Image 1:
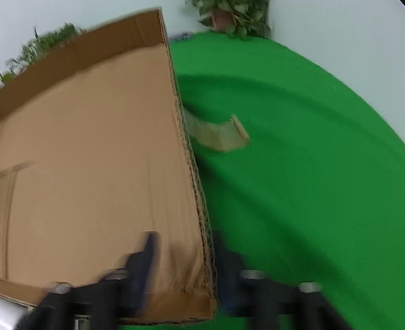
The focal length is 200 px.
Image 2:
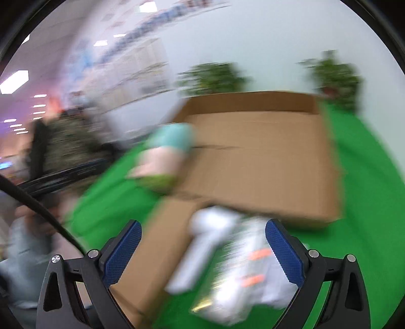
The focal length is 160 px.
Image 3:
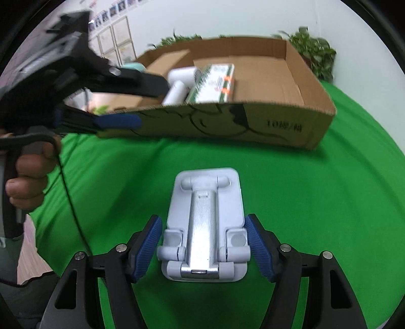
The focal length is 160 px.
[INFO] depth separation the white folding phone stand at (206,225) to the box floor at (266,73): 16.8 cm
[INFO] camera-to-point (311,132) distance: 15.1 cm
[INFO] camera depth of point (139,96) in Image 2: 171.3 cm
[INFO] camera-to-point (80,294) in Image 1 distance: 5.3 cm
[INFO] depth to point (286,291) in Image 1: 6.0 cm
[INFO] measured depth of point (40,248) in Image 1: 11.5 cm
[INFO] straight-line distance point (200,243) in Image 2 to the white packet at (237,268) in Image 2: 7.5 cm
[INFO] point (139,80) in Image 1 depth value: 20.6 cm
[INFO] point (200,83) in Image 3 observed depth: 25.2 cm
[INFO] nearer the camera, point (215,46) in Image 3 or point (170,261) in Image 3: point (170,261) in Image 3
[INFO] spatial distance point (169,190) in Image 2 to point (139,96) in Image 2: 187.6 cm
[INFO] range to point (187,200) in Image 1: 13.4 cm
